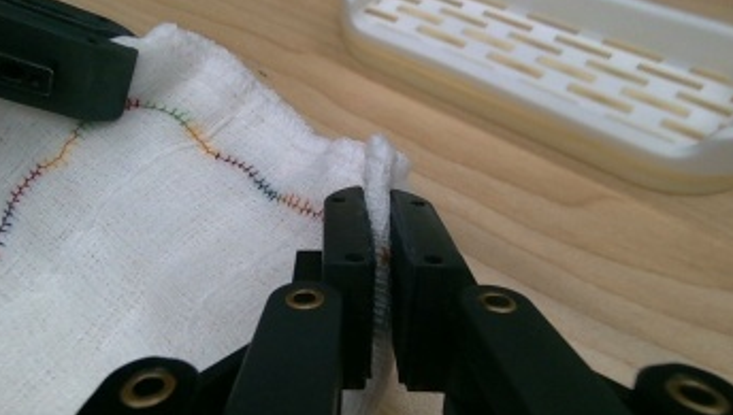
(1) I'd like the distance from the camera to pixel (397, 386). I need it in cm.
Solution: Approximately 11.1 cm.
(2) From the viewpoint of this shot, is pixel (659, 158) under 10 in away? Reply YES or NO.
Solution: YES.
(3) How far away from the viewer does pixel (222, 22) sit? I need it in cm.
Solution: Maybe 22.0 cm.
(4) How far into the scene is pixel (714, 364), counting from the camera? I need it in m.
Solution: It's roughly 0.124 m from the lens.
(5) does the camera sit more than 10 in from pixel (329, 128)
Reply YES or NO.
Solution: NO.
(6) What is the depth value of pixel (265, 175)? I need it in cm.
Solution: 13.4 cm, roughly.
